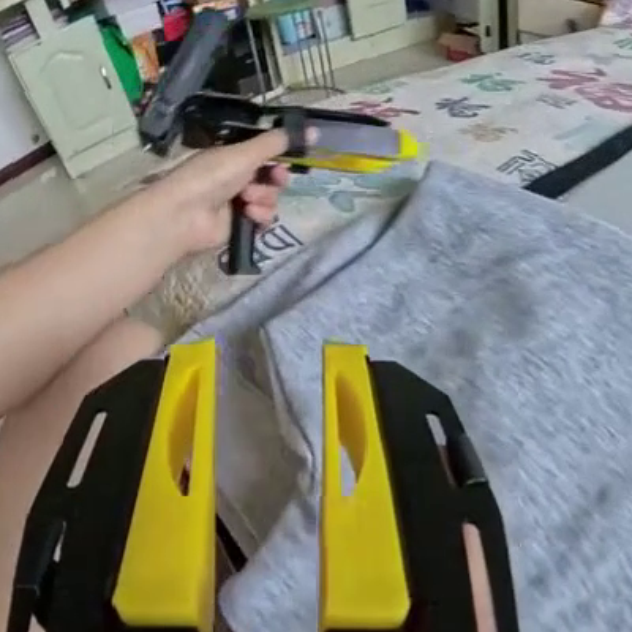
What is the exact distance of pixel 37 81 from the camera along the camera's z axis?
59.50 inches

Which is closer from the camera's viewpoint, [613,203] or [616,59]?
[613,203]

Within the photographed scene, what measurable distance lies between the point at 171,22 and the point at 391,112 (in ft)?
6.277

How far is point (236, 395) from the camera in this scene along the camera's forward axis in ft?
0.931

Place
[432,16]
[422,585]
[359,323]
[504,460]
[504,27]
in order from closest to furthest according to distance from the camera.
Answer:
1. [422,585]
2. [504,460]
3. [359,323]
4. [504,27]
5. [432,16]

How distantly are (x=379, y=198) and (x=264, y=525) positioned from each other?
0.336 m

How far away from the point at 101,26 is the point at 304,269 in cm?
220.3

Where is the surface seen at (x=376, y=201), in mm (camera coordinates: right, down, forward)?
(62, -115, 445)

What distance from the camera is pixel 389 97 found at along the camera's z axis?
2.161ft

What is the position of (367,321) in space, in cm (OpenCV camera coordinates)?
(3.6, 0.4, 30.9)

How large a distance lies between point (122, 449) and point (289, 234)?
35.9cm

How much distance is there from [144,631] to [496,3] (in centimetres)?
239.6

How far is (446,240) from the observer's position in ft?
1.193

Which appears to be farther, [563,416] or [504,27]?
[504,27]

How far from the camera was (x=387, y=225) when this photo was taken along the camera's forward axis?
0.391 metres

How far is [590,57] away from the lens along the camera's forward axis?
2.556ft

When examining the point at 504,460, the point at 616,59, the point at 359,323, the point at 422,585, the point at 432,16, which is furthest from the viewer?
the point at 432,16

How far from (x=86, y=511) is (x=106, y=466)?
0.034ft

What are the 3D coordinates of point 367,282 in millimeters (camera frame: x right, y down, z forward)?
(39, -26, 336)

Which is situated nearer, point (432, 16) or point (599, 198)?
point (599, 198)

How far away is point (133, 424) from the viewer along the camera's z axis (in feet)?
0.278

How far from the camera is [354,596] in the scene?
0.059m

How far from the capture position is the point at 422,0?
8.038ft
